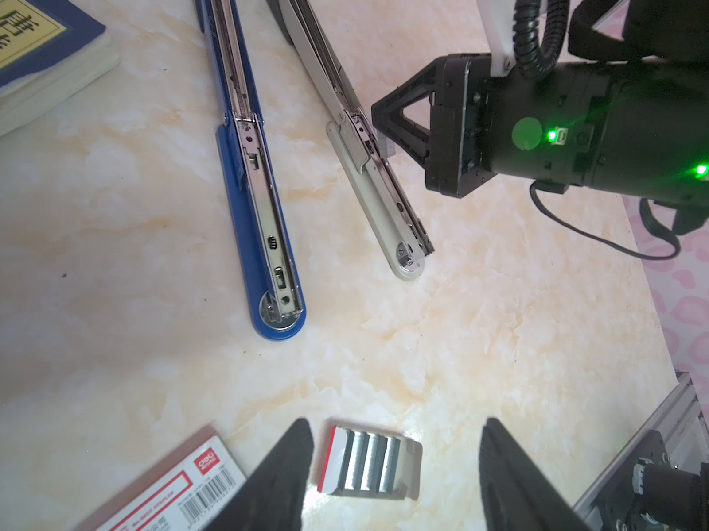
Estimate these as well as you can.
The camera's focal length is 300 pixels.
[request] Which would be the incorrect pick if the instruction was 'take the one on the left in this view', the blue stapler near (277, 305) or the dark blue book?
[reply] the blue stapler
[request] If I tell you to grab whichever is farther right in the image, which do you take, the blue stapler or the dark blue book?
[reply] the blue stapler
